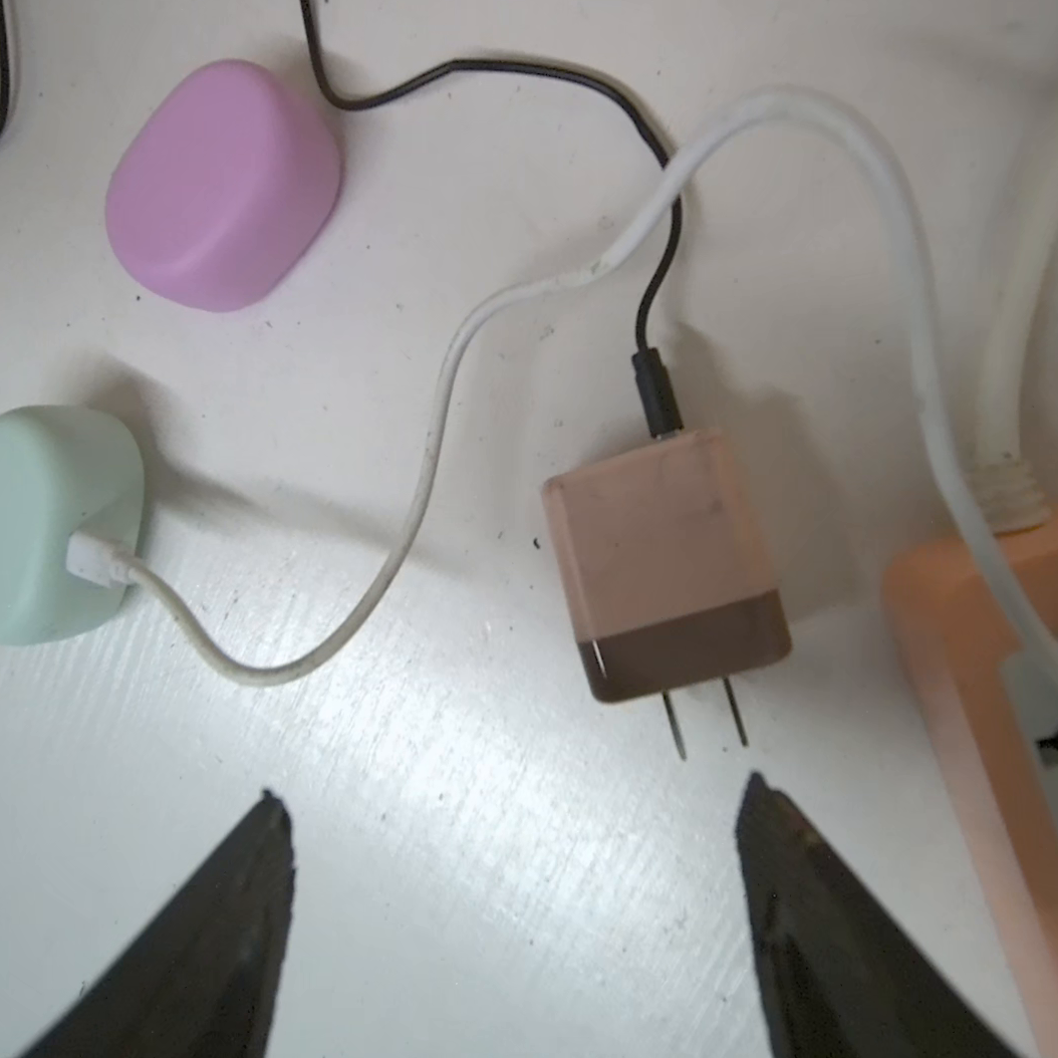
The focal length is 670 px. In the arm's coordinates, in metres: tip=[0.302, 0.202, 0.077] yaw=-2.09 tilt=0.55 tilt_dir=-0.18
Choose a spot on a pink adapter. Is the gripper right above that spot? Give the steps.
Pink adapter: at (222, 193)
Spot straight below the gripper: (569, 694)
Gap right in the picture ≈ -0.081 m
Gap up in the picture ≈ 0.111 m
Picture right, in the arm's axes = (cos(yaw), sin(yaw)) = (cos(-2.09), sin(-2.09)) = (-0.496, -0.868)
Picture up, in the arm's axes = (-sin(yaw), cos(yaw)) = (0.868, -0.496)
Move = gap right * picture right + gap up * picture up = -0.081 * (-0.496, -0.868) + 0.111 * (0.868, -0.496) = (0.137, 0.015) m
Goal = tip + move = (0.302, 0.202) + (0.137, 0.015) = (0.439, 0.217) m
Length of the move = sqrt(0.137^2 + 0.015^2) = 0.138 m
Lined up (within 0.02 m)? 0.138 >= 0.02, so no
